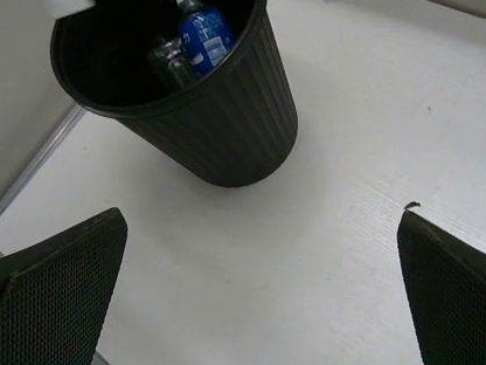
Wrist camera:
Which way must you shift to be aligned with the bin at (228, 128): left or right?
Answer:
left
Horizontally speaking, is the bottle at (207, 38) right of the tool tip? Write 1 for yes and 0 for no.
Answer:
0
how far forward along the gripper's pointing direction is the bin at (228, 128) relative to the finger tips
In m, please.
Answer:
0.267
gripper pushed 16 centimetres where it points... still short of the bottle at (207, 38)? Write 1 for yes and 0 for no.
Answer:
1
